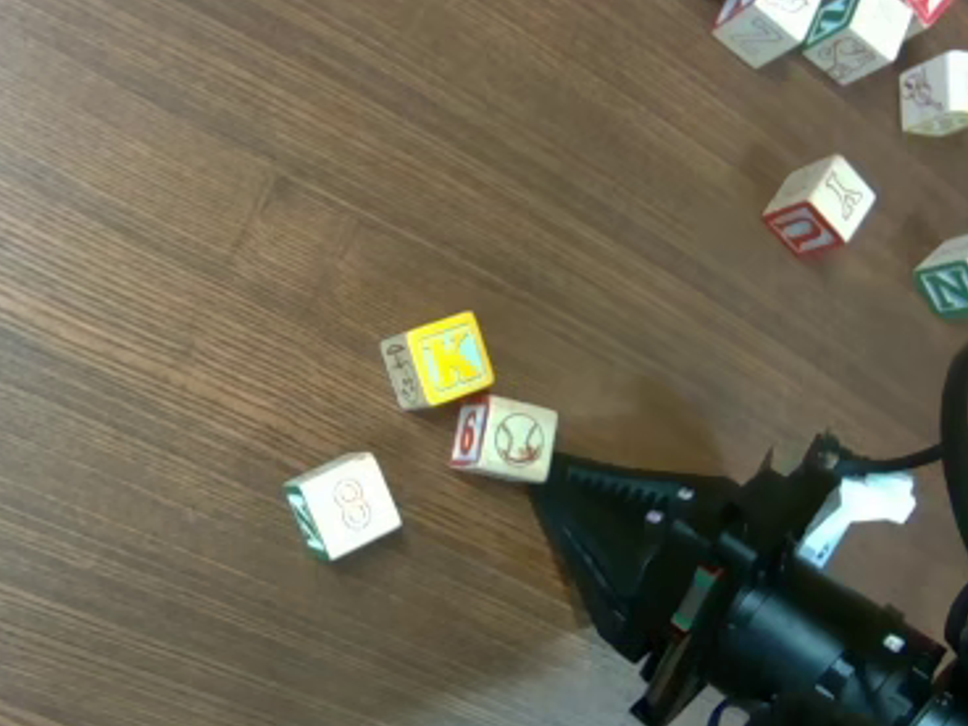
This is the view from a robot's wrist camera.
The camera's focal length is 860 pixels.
Looking at a see-through print of this image from behind, is the baseball cube at pixel (x=503, y=437) to the left or right of the pale cube at pixel (x=345, y=511)?
=> Left
If the baseball cube at pixel (x=503, y=437) were shoved sideways into the pale cube at pixel (x=345, y=511), which side of the baseball cube at pixel (x=503, y=437) would take the hit, left or right, as the camera sees it?
=> Left
